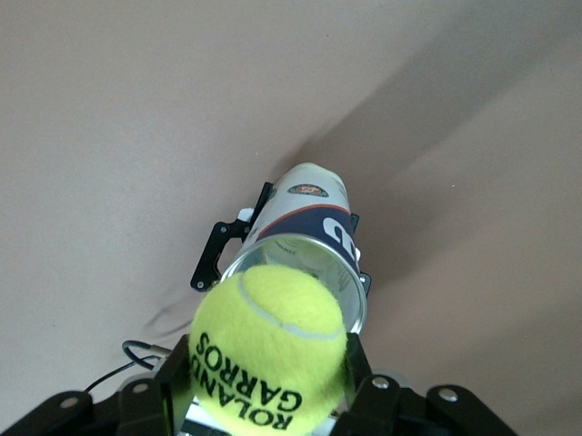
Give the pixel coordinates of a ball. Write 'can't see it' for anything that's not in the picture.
(268, 349)
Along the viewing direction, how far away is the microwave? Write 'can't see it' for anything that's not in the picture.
can't see it
